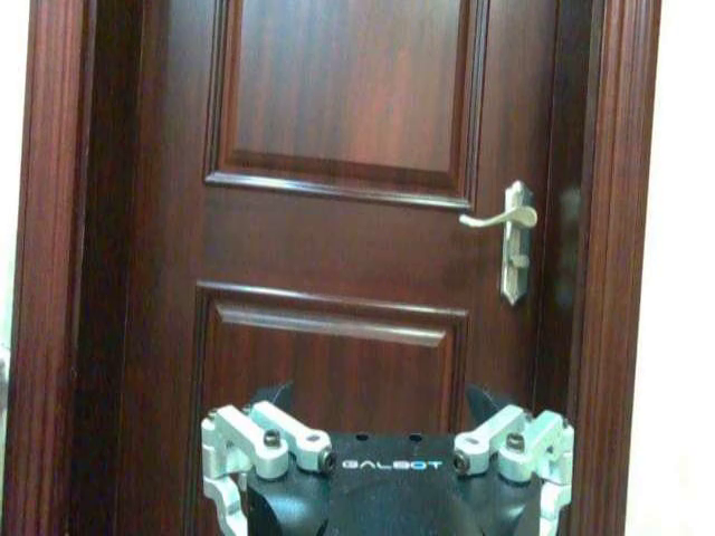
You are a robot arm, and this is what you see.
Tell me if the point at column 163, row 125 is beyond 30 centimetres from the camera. Yes
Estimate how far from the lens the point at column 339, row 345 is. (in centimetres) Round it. 60
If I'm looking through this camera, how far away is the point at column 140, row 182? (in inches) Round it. 23
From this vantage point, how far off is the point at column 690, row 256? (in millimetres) 495
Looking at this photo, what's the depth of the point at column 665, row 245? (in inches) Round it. 19
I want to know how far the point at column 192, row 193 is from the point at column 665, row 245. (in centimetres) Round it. 71
